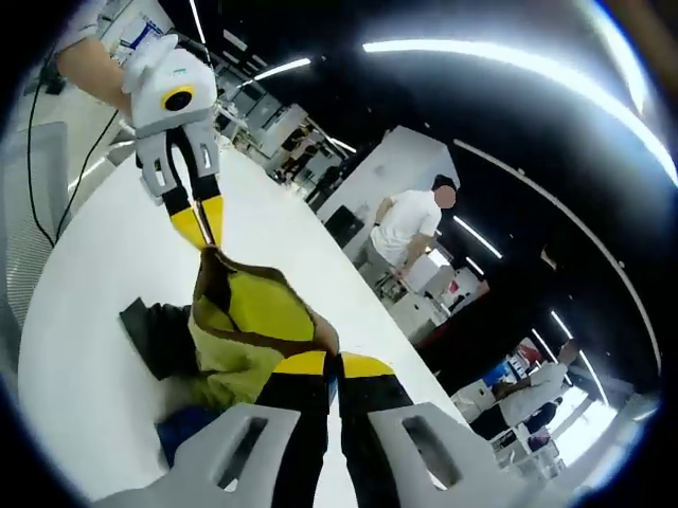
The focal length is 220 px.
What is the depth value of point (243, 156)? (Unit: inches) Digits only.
56.6

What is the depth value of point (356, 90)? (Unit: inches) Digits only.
119.8

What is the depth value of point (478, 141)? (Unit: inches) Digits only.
82.1

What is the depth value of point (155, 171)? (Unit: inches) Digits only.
5.5

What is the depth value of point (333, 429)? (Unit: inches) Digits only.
11.8

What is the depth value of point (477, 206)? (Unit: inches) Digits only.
136.5

